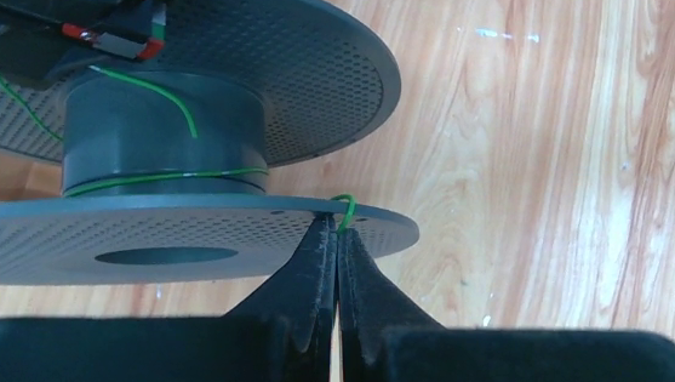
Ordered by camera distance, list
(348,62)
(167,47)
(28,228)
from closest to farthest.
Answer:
(28,228)
(167,47)
(348,62)

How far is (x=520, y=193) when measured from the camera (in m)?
0.33

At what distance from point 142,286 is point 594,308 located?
0.29 metres

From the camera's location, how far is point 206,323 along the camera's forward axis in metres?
0.04

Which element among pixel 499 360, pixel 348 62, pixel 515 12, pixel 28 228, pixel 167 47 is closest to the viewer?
pixel 499 360

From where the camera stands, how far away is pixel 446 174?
342mm

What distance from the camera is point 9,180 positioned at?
1.258 feet

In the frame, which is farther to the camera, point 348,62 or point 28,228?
point 348,62

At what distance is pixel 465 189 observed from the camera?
33.7 cm

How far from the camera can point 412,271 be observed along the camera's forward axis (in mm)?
334

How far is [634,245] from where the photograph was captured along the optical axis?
311mm

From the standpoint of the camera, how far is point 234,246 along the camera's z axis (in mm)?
175

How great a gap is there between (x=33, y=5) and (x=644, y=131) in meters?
0.34

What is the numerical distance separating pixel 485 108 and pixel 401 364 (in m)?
0.33

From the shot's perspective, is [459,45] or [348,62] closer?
[348,62]

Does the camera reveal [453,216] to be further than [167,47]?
Yes

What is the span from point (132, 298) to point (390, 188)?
195mm

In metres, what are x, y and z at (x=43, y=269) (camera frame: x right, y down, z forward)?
(-0.104, 0.028, 0.185)

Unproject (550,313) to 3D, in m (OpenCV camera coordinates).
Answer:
(0.127, 0.073, 0.313)

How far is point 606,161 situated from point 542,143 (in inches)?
1.57

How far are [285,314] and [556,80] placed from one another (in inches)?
12.29

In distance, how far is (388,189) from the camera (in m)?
0.35

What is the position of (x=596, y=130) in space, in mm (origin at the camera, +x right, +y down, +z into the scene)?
(165, -39, 329)
